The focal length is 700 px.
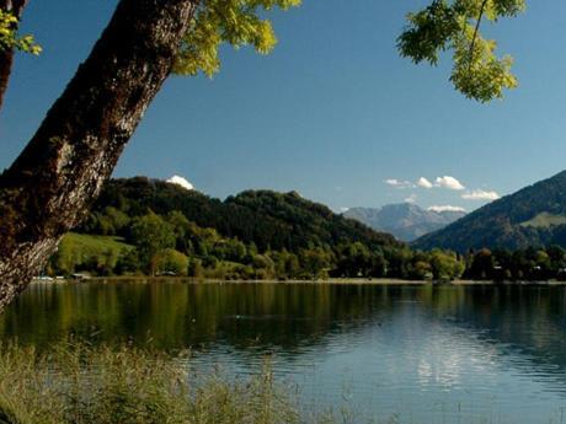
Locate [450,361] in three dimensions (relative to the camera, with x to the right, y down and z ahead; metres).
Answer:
(8.42, 7.53, 33.81)

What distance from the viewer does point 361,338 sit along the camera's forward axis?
148 ft

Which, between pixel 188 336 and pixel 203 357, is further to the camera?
pixel 188 336

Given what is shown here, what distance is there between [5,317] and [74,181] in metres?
56.1

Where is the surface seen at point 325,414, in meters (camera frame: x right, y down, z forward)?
(1.11, 5.30, 17.90)

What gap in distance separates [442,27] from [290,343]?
34.9m

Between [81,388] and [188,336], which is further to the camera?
[188,336]

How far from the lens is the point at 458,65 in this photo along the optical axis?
8293 mm

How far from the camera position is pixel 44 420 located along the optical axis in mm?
14200

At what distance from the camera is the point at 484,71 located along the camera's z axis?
26.8 ft

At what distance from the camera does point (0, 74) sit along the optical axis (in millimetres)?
5110

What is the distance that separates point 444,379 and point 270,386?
15699 mm

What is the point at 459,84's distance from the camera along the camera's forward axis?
8.31m

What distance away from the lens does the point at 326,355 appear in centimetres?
3610

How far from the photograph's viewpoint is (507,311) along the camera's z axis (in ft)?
242

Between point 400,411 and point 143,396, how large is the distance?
10312 millimetres

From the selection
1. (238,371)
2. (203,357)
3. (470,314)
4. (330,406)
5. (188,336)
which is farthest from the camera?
(470,314)

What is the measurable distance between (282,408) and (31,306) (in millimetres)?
60034

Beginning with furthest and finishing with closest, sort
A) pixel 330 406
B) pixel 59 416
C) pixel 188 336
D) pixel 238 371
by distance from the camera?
pixel 188 336, pixel 238 371, pixel 330 406, pixel 59 416

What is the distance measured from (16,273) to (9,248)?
0.16 metres

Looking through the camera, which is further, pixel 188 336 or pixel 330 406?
pixel 188 336

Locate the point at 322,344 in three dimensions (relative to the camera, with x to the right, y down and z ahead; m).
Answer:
(2.41, 7.91, 41.17)

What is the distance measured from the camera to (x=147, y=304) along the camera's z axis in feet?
260
